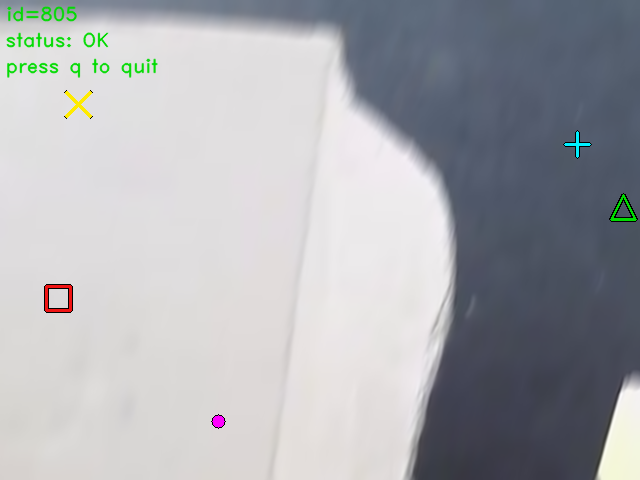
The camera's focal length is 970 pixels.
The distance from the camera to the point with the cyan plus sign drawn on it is 0.333m.
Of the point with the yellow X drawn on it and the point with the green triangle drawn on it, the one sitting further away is the point with the green triangle drawn on it.
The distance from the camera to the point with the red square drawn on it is 0.213m.
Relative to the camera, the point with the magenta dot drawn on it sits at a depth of 0.204m.
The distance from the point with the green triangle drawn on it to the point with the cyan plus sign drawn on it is 0.029m.
